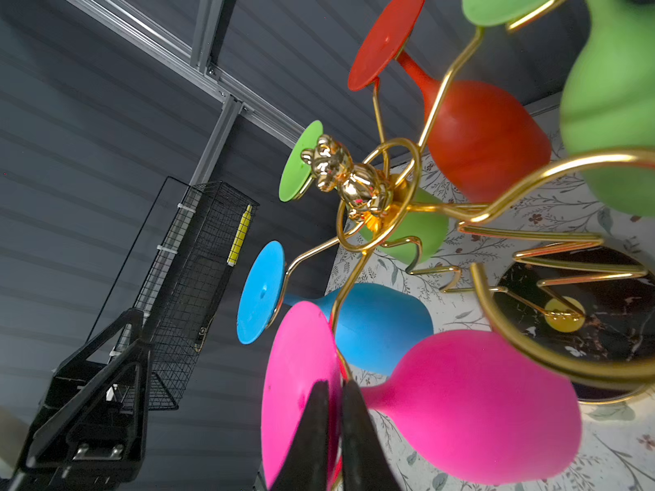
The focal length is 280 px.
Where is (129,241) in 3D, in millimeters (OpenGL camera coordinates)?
(-396, 9, -568)

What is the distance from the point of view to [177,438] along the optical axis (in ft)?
1.989

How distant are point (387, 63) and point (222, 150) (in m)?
0.574

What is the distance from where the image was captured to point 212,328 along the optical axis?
2.102ft

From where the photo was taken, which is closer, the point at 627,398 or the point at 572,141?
the point at 572,141

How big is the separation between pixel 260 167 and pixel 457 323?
55.8 centimetres

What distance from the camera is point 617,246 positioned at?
0.913ft

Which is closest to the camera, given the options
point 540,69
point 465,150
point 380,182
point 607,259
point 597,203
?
point 380,182

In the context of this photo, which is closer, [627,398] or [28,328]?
[627,398]

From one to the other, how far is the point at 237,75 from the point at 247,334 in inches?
24.11

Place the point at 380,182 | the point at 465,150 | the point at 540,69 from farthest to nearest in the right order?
the point at 540,69, the point at 465,150, the point at 380,182

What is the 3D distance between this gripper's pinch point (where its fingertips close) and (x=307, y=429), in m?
0.026

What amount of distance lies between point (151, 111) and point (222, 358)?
0.530 metres

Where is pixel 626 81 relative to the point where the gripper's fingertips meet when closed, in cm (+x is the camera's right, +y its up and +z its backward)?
(13.4, 11.8, -2.4)

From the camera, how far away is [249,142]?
69.3 cm

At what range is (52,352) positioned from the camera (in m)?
0.509

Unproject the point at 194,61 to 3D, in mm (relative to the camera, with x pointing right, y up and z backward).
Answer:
(-283, 370, -591)

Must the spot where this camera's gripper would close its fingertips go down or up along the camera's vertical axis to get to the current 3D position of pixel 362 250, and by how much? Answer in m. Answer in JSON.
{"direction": "up", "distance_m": 0.046}

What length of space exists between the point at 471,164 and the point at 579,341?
0.662 ft

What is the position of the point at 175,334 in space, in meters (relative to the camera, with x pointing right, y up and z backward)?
(-0.315, -0.173, -0.589)

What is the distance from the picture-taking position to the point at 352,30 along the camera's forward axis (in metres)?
0.433

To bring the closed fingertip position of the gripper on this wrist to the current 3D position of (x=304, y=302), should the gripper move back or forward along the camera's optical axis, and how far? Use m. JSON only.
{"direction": "forward", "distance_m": 0.038}

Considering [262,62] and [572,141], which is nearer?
[572,141]

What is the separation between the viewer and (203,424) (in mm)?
632

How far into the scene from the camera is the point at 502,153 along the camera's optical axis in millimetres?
216

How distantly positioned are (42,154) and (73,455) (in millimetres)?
543

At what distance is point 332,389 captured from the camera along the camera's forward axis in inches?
3.44
